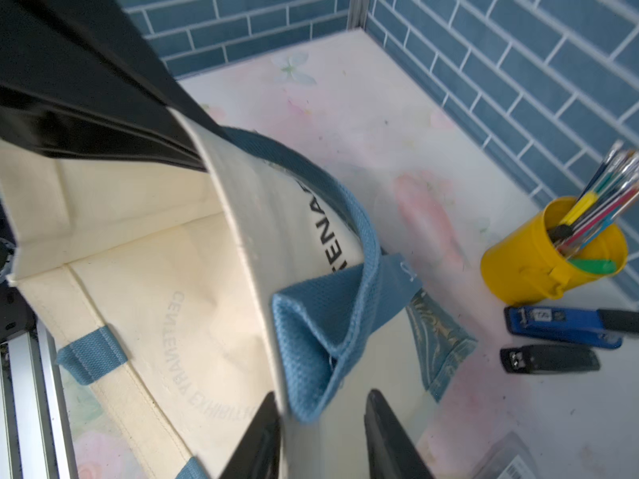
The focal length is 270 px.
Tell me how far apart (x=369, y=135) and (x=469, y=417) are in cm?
45.2

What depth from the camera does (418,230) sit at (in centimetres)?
44.4

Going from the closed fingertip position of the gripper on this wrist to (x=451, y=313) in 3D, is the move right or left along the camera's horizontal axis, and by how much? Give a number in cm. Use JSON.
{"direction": "right", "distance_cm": 19.0}

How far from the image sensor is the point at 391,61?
65.8cm

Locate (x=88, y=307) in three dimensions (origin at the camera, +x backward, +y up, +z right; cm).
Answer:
(-23.4, -5.7, -20.6)

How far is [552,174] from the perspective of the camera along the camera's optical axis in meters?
0.466

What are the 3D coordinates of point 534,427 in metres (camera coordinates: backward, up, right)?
(-0.329, -0.217, 0.266)

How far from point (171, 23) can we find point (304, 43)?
287 mm

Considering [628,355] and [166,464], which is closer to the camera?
[166,464]

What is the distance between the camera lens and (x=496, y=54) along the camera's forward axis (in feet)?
1.606

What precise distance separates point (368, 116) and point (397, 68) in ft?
0.613

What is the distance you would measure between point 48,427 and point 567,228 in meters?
0.610

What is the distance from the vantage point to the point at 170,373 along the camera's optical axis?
0.245m

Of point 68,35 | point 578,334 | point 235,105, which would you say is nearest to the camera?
point 68,35

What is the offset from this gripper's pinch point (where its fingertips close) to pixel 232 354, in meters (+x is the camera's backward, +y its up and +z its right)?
(-0.170, -0.054, -0.086)

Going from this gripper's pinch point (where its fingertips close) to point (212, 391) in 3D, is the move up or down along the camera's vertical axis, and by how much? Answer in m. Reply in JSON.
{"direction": "down", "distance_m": 0.081}

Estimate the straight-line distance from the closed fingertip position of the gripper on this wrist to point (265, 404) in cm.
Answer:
1.9

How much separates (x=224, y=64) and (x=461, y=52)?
497mm

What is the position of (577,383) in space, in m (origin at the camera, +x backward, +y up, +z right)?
(-0.358, -0.180, 0.344)

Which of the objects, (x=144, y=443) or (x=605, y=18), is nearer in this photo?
(x=144, y=443)

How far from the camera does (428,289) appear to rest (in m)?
0.398

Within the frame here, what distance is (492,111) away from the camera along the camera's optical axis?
0.526 m

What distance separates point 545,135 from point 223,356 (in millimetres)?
580

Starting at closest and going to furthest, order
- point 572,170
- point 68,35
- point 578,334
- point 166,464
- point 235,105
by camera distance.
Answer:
point 68,35, point 166,464, point 578,334, point 572,170, point 235,105

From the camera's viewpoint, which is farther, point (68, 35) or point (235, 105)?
point (235, 105)

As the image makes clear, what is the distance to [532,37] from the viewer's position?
436mm

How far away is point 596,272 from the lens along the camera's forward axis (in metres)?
0.294
